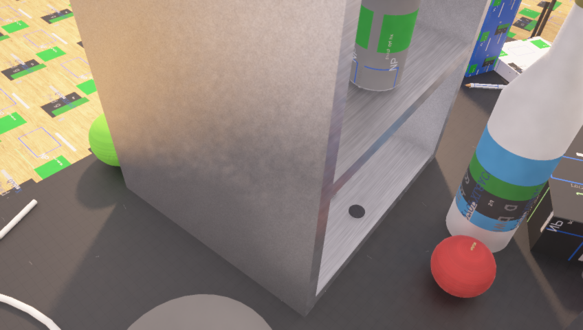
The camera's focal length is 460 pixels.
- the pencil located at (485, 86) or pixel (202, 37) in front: pixel (202, 37)
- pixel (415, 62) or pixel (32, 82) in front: pixel (415, 62)
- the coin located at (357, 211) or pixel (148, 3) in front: pixel (148, 3)
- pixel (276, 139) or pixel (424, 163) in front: pixel (276, 139)
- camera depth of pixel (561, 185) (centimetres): 53
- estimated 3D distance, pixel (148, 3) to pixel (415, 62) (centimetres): 28
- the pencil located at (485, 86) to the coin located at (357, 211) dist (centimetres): 39
